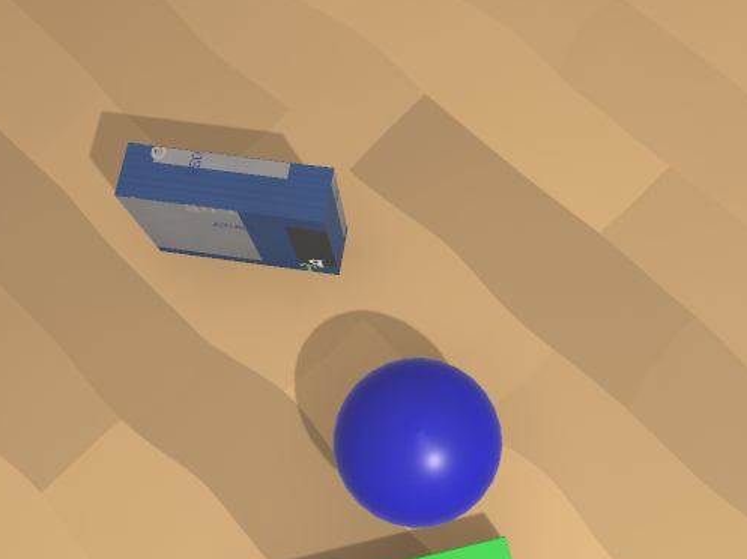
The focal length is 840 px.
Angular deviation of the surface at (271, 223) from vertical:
1°
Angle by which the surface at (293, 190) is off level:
0°
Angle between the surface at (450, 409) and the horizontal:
25°
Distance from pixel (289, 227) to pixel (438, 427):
10.4 cm
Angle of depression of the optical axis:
70°
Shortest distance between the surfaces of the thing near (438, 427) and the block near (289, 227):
5.6 cm
